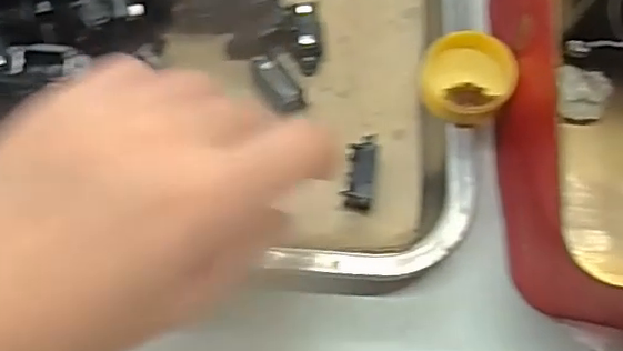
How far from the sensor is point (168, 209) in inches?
6.81

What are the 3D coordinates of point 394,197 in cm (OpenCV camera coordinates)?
(3.9, 1.0, 30.5)

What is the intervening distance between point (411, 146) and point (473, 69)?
0.146ft

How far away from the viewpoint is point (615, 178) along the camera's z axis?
0.250 m

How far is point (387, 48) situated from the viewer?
1.086 feet

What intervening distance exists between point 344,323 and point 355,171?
0.073m

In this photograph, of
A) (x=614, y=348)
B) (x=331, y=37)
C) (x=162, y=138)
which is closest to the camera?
(x=162, y=138)

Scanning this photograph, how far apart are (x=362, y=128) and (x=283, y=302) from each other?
9.1 cm

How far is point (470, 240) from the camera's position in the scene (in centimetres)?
30.4

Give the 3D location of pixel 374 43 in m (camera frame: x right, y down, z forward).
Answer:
(0.032, -0.066, 0.332)

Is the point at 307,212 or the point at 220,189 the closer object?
the point at 220,189

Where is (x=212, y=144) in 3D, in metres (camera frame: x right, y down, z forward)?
(-0.028, -0.009, 0.181)

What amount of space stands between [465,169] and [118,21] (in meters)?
0.170

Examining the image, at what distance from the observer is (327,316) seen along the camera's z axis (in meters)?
0.310

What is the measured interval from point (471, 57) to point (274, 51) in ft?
0.304

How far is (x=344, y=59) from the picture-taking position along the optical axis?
1.075 feet

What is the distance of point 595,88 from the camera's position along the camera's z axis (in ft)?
0.825

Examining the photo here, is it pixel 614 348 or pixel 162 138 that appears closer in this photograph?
pixel 162 138

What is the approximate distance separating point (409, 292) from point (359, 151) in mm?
71

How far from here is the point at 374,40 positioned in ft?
1.091

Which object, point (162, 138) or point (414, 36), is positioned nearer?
point (162, 138)

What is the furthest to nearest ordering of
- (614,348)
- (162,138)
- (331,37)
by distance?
1. (331,37)
2. (614,348)
3. (162,138)

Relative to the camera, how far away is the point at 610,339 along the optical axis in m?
0.290
